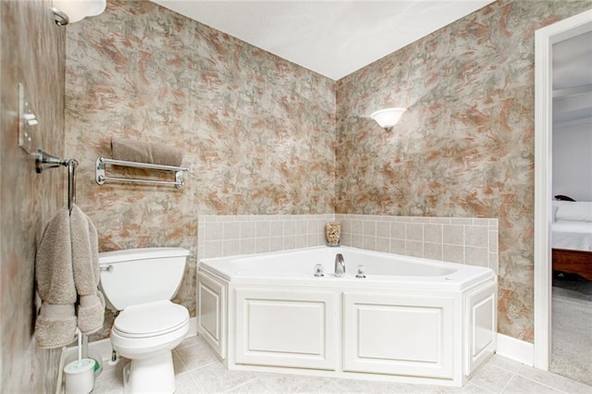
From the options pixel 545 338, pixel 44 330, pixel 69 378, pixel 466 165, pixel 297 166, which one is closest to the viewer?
pixel 44 330

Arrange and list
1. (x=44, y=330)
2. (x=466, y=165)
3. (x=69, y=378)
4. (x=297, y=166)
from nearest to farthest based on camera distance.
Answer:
(x=44, y=330) < (x=69, y=378) < (x=466, y=165) < (x=297, y=166)

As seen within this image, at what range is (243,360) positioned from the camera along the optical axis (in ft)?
6.34

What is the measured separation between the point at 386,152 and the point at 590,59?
2437mm

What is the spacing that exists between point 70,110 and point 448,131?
285cm

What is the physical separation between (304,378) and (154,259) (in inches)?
49.5

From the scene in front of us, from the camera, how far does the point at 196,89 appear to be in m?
2.50

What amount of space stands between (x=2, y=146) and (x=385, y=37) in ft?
9.42

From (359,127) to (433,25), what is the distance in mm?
1126

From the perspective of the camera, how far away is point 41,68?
1.03 meters

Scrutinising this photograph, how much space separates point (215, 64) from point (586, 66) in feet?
13.2

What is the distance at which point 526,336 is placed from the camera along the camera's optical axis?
204 cm

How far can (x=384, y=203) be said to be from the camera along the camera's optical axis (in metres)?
2.96

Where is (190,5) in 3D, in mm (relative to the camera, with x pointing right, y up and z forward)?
(-836, 1516, 2297)

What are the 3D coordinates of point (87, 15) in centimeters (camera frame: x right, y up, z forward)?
(-97, 84, 135)

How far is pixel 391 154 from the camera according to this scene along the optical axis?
9.56 ft

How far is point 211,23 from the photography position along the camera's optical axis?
2.53 meters

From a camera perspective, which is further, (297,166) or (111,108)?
(297,166)

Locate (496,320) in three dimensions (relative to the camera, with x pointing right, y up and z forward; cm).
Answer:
(150, -92, 218)

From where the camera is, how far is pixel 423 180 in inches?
104

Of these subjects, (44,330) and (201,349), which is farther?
(201,349)

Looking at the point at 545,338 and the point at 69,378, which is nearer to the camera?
the point at 69,378

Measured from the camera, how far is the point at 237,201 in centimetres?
272
